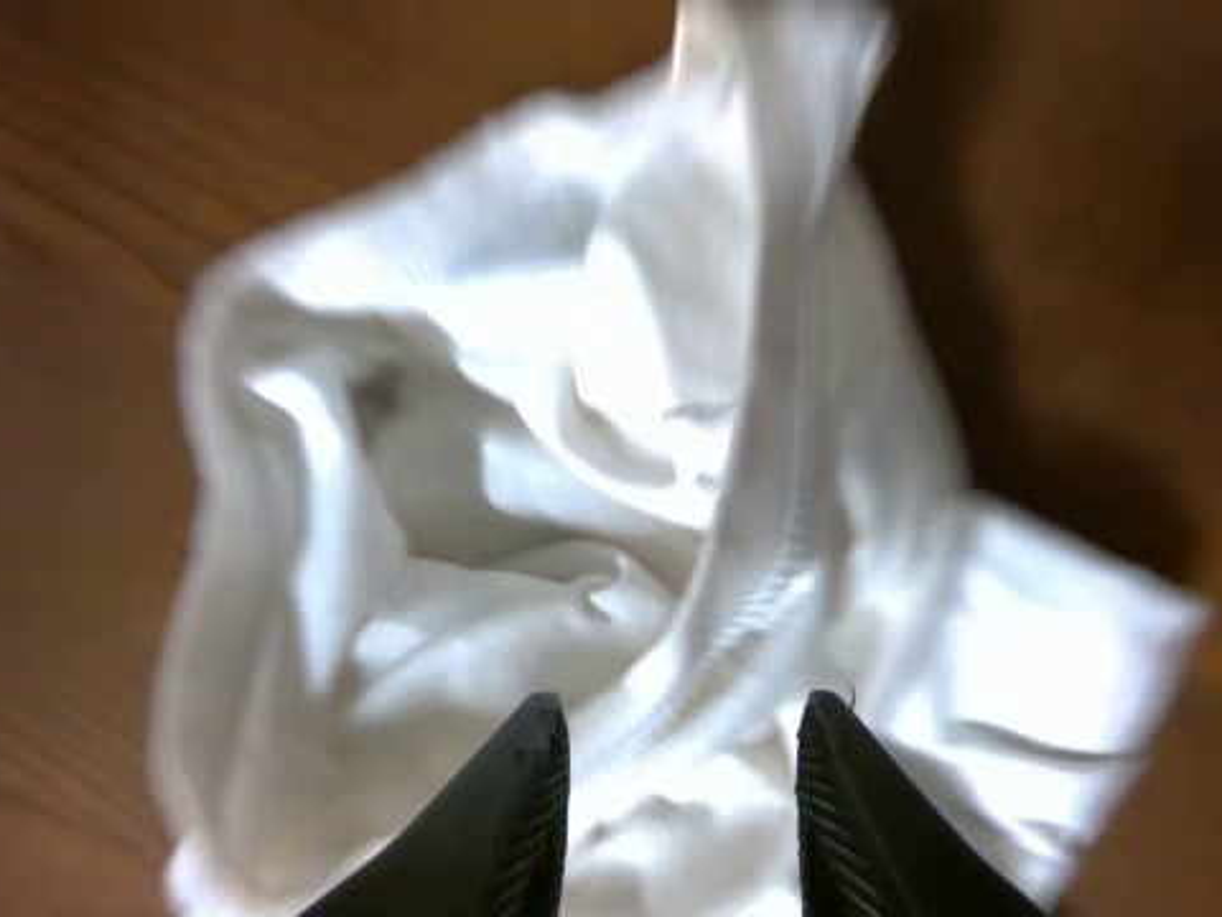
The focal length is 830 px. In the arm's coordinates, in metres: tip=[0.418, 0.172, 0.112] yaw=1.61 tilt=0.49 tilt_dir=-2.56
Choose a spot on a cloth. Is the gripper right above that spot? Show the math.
Cloth: at (571, 431)
Where the gripper would land: (811, 586)
Offset right in the picture ≈ -0.049 m
Offset up in the picture ≈ 0.038 m
Picture right, in the arm's axes = (cos(yaw), sin(yaw)) = (cos(1.61), sin(1.61)) = (-0.039, 0.999)
Picture up, in the arm's axes = (-sin(yaw), cos(yaw)) = (-0.999, -0.039)
Move = offset right × picture right + offset up × picture up = -0.049 × (-0.039, 0.999) + 0.038 × (-0.999, -0.039) = (-0.036, -0.050) m
Target = tip + move = (0.418, 0.172) + (-0.036, -0.050) = (0.382, 0.122) m
Length of the move = √((-0.036)² + (-0.050)²) = 0.062 m
Lined up (within 0.02 m)? 0.062 ≥ 0.02, so no
